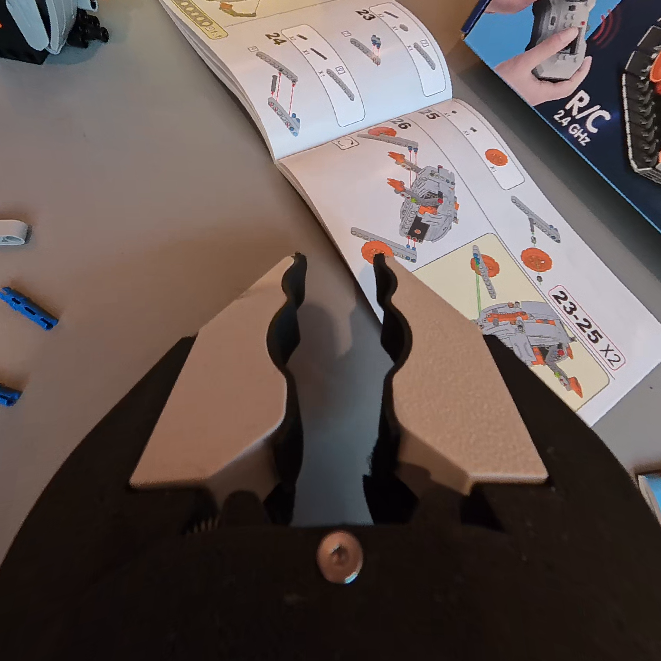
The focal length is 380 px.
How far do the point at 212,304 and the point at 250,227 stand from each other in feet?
0.14

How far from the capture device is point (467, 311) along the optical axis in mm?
177

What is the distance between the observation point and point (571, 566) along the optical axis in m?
0.06

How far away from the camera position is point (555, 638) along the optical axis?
0.05 m

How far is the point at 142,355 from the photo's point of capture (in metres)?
0.16

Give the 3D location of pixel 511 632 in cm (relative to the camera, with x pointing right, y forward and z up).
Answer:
(2.1, 4.7, -3.4)

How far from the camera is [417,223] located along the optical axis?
18.3 centimetres

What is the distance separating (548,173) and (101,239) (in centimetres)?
24.0

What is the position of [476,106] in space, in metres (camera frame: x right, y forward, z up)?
(0.093, 0.225, 0.144)

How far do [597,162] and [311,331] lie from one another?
0.569 ft

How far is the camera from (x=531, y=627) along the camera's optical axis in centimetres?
4.7

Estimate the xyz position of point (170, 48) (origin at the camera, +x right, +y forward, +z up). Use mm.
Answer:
(-94, 210, 166)

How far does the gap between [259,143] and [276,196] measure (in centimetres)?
3.5

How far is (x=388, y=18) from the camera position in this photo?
0.687ft

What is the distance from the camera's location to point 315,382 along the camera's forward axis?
0.16 metres

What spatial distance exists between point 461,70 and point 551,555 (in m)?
0.28

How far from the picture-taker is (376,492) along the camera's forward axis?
151 millimetres

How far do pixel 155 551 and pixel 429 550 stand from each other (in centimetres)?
3.6
